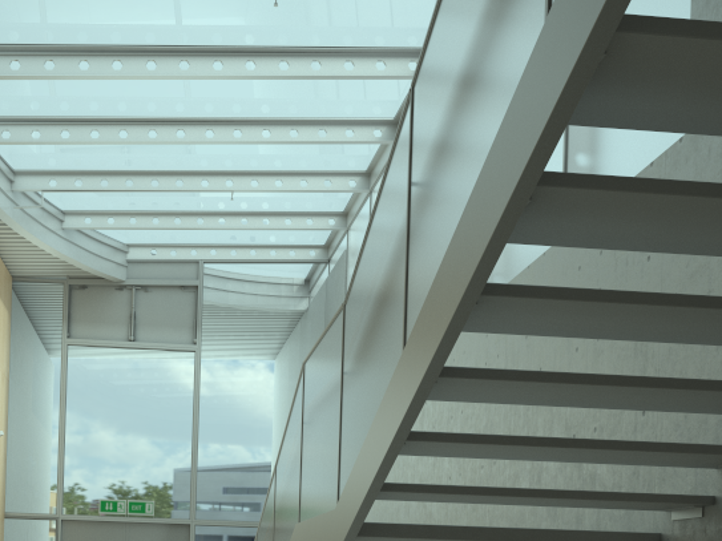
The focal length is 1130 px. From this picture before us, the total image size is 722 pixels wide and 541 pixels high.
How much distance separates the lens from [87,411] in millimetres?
16659

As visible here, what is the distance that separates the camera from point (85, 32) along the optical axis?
10.5 metres

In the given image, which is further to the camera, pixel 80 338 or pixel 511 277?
pixel 80 338

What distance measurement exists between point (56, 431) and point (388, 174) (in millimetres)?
12883

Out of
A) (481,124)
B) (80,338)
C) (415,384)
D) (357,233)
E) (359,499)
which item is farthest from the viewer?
(80,338)

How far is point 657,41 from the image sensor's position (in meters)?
2.69

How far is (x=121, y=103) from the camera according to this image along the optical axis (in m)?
12.1

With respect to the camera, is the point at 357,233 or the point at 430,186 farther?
the point at 357,233

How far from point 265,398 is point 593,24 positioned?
14.9 m

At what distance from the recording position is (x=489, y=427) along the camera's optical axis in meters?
8.46

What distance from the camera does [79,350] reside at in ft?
55.4

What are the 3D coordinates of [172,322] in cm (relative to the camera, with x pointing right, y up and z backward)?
(-284, -76, -1728)

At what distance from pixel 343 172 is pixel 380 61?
331cm

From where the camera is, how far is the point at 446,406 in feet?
32.2

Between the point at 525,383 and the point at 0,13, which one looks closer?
the point at 525,383

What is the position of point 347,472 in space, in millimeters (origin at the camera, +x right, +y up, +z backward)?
(-54, -915, -5205)

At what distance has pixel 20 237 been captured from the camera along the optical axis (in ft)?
49.1

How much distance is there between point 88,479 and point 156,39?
7.87 meters

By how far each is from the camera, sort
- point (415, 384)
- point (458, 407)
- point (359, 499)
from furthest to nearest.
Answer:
point (458, 407)
point (359, 499)
point (415, 384)

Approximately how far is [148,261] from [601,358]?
1181 centimetres

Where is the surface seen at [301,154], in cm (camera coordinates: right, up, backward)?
(-71, 127, -1389)

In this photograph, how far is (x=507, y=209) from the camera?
3.04m

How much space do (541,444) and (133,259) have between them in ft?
44.6
